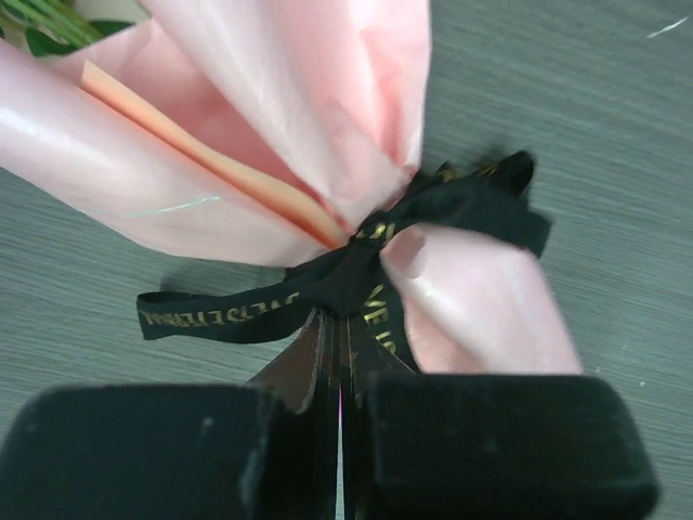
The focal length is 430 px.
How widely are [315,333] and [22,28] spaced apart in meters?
0.208

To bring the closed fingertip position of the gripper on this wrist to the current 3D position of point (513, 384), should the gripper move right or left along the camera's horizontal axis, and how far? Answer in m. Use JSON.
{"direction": "right", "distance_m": 0.017}

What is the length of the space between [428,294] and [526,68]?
0.162 meters

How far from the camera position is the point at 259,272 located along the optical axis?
0.237 meters

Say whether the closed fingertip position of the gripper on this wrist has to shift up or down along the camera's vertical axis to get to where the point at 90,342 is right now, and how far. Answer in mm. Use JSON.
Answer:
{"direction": "down", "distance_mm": 27}

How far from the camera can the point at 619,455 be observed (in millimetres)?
31

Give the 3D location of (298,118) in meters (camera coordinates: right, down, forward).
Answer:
(-0.014, -0.041, 0.123)

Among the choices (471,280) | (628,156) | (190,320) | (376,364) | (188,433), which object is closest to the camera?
(188,433)

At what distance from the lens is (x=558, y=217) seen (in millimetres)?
247

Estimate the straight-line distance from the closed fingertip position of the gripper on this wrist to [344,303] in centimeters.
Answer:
0.7

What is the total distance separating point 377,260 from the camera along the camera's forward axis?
153mm

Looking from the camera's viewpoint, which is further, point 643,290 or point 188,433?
point 643,290

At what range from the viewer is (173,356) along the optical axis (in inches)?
9.56

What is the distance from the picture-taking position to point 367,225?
150 mm

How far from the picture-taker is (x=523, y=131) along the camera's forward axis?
23.5 cm

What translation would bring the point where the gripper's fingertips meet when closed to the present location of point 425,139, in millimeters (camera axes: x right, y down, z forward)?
(45, -85, 82)

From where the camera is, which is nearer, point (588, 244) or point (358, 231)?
point (358, 231)

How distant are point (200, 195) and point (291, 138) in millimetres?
31

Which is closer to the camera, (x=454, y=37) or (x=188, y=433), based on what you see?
(x=188, y=433)

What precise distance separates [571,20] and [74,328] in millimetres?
320

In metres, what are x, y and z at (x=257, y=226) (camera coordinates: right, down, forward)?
(-0.029, -0.011, 0.136)

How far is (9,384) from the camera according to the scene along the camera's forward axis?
0.237 metres

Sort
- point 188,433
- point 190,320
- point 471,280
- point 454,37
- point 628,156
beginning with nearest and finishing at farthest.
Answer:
point 188,433 → point 471,280 → point 190,320 → point 454,37 → point 628,156

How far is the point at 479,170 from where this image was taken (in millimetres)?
233

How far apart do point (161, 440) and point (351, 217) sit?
0.121 metres

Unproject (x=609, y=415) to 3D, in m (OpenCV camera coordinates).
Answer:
(0.020, 0.012, 0.033)

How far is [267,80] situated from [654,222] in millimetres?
251
